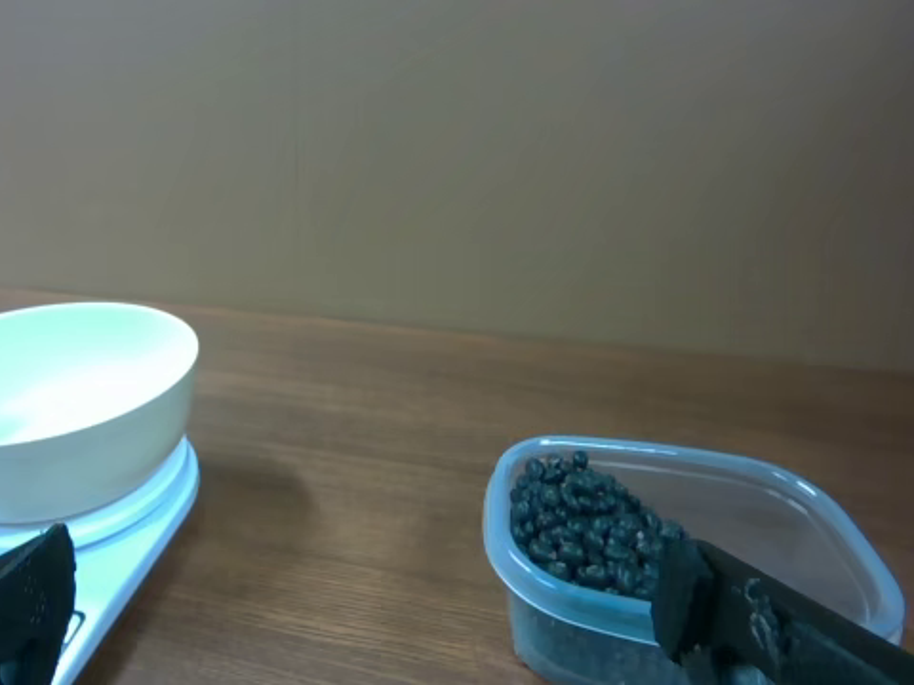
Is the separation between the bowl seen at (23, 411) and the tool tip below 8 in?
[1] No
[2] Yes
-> [1]
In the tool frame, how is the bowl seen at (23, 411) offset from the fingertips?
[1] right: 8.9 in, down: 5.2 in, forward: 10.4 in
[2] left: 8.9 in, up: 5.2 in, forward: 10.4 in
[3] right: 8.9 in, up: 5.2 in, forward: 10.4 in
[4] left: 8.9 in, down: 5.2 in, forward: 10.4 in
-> [4]
